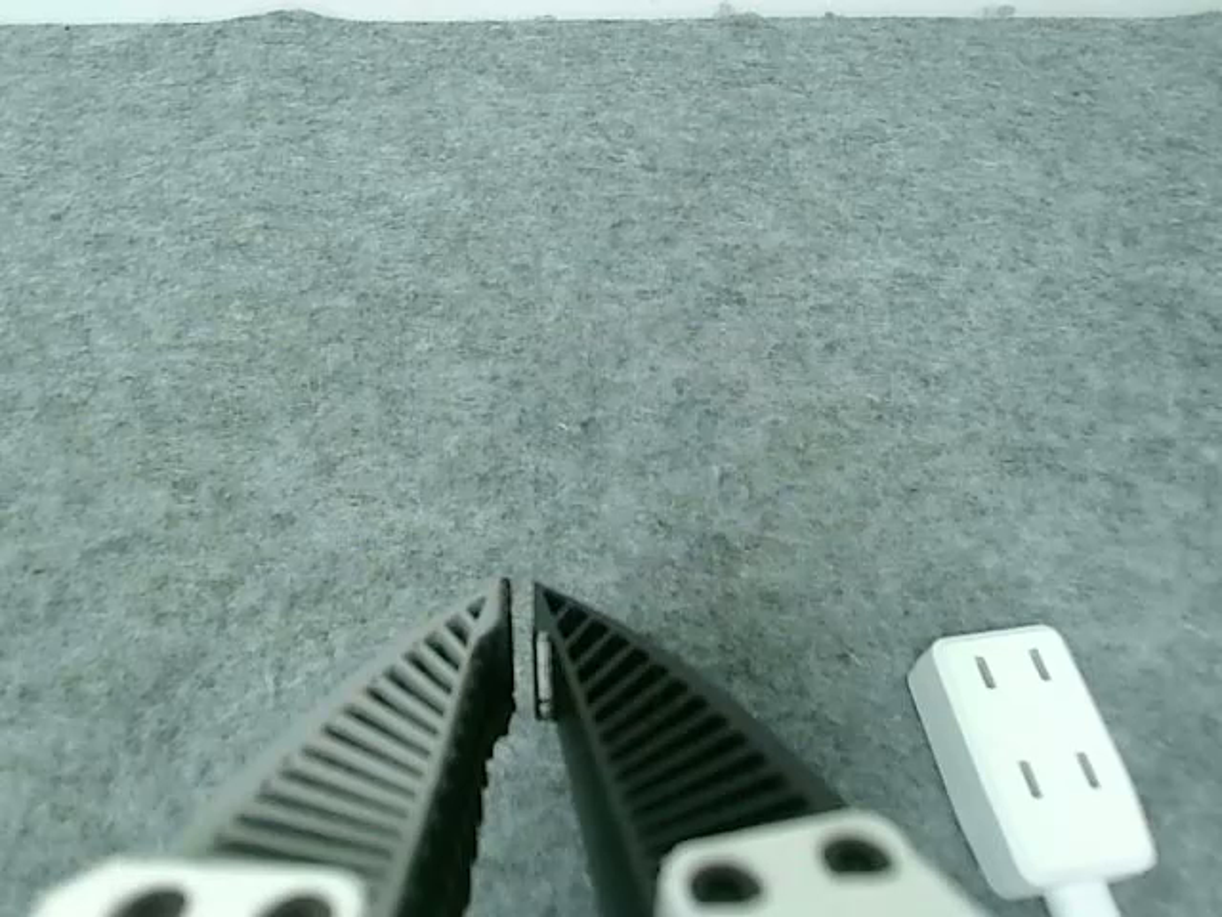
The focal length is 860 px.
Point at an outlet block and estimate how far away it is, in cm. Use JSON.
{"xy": [1032, 751], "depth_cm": 16.6}
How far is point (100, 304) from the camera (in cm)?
23.7
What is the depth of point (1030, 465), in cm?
22.2
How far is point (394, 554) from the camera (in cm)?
20.7
